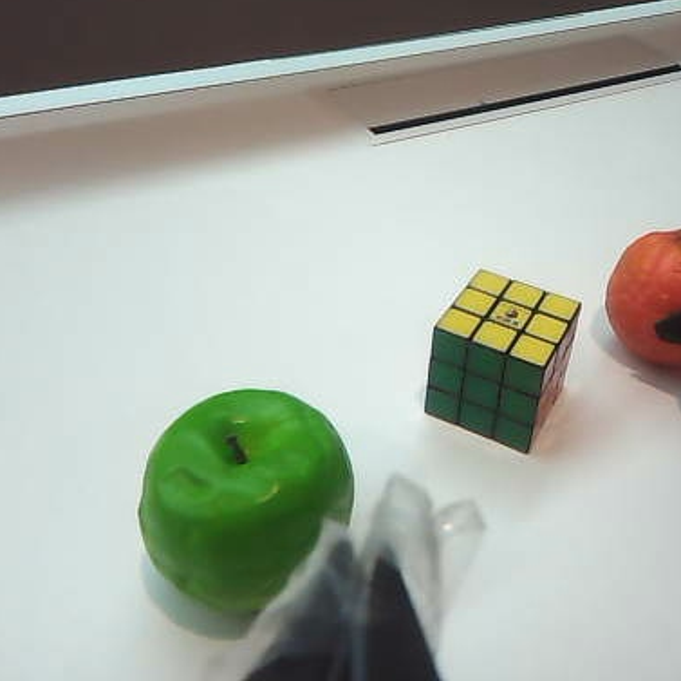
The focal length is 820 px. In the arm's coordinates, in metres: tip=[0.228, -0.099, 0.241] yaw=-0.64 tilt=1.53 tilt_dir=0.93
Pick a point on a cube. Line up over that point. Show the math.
Cube: at (503, 338)
Spot straight below the gripper: below the picture
Error right in the picture ≈ 0.042 m
Error up in the picture ≈ 0.245 m
Picture right, in the arm's axes = (cos(yaw), sin(yaw)) = (cos(-0.64), sin(-0.64)) = (0.802, -0.597)
Picture up, in the arm's axes = (-sin(yaw), cos(yaw)) = (0.597, 0.802)
Move = error right × picture right + error up × picture up = 0.042 × (0.802, -0.597) + 0.245 × (0.597, 0.802) = (0.180, 0.171) m
Target = tip + move = (0.228, -0.099) + (0.180, 0.171) = (0.408, 0.072) m
Length of the move = √(0.180² + 0.171²) = 0.248 m
Lined up already (within 0.02 m)? 0.248 ≥ 0.02, so no
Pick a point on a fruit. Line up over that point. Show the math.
Fruit: at (246, 474)
Spot straight below the gripper: below the picture
Error right in the picture ≈ -0.055 m
Error up in the picture ≈ 0.146 m
Picture right, in the arm's axes = (cos(yaw), sin(yaw)) = (cos(-0.64), sin(-0.64)) = (0.802, -0.597)
Picture up, in the arm's axes = (-sin(yaw), cos(yaw)) = (0.597, 0.802)
Move = error right × picture right + error up × picture up = -0.055 × (0.802, -0.597) + 0.146 × (0.597, 0.802) = (0.043, 0.150) m
Target = tip + move = (0.228, -0.099) + (0.043, 0.150) = (0.271, 0.051) m
Length of the move = √(0.043² + 0.150²) = 0.156 m
Lined up already (within 0.02 m)? 0.156 ≥ 0.02, so no
